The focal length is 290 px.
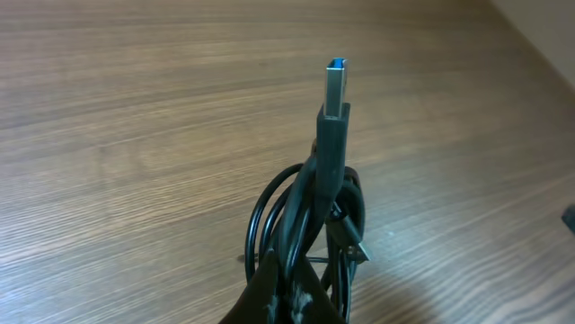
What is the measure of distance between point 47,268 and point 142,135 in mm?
153

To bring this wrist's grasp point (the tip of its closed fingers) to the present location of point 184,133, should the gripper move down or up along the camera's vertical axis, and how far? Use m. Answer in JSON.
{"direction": "up", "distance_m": 0.068}

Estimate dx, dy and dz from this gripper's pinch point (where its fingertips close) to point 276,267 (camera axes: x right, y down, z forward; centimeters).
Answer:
(-0.2, -0.5, -1.5)

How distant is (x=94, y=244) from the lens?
26.8cm

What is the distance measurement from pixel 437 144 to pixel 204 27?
0.402 metres

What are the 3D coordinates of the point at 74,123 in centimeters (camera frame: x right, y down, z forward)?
(-23.4, -4.3, 31.5)

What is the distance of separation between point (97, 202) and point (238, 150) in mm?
155

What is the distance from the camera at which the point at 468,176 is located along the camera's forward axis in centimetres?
44.4

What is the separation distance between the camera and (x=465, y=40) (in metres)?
0.635

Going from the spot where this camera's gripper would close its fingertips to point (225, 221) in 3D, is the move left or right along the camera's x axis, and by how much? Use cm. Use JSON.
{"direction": "left", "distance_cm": 6.6}

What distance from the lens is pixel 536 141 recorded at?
1.758 ft

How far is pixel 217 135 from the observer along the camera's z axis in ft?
1.172

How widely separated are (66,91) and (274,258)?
36.6cm

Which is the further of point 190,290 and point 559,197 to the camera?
point 559,197

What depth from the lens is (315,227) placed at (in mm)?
99

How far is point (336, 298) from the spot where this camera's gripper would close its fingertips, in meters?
0.034

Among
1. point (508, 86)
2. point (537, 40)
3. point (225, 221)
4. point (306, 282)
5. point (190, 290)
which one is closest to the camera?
point (306, 282)

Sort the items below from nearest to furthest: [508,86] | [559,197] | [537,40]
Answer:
[559,197], [508,86], [537,40]

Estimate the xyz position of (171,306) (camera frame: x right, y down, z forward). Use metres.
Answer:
(-0.106, 0.130, 0.263)

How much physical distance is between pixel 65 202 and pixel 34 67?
175 mm

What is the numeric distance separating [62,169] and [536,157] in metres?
0.706

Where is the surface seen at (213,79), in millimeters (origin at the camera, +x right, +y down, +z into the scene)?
(-102, -113, 395)

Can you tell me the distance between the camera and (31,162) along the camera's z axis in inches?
11.23

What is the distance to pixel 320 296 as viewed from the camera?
0.064m

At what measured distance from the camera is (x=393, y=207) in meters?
0.380

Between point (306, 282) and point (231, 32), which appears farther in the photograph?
point (231, 32)

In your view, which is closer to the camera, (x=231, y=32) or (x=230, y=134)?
(x=230, y=134)
